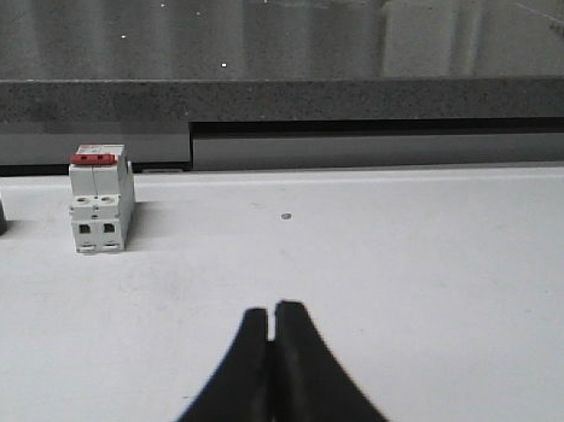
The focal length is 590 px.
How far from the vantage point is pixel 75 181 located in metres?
0.443

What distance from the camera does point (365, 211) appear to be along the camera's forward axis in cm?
52.5

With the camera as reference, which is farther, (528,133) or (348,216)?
(528,133)

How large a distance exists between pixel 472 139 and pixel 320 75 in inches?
6.84

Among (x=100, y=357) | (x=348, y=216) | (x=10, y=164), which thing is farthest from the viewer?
(x=10, y=164)

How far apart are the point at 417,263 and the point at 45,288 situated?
0.892 feet

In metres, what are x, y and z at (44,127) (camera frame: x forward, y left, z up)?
(0.543, 0.219, 0.077)

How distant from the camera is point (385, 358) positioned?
36.7 centimetres

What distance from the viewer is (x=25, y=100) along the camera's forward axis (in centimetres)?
51.4

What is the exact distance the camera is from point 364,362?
365 mm

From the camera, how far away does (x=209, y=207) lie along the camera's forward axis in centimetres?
52.3

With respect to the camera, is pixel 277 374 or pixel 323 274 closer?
pixel 277 374

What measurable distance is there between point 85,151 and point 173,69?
13.3 cm

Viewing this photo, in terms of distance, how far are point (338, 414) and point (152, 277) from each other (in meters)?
0.371

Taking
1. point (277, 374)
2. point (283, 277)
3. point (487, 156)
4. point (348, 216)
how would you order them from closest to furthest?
point (277, 374) → point (283, 277) → point (348, 216) → point (487, 156)

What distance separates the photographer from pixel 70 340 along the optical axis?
375mm

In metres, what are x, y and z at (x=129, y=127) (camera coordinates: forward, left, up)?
(0.558, 0.144, 0.079)

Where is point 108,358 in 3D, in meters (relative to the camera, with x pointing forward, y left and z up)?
(0.363, 0.105, -0.089)

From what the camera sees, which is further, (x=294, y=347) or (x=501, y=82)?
(x=501, y=82)

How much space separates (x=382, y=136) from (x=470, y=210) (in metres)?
0.115

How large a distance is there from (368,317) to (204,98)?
0.816 feet

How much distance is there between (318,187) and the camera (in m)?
0.561

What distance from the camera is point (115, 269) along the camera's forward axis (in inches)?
17.37
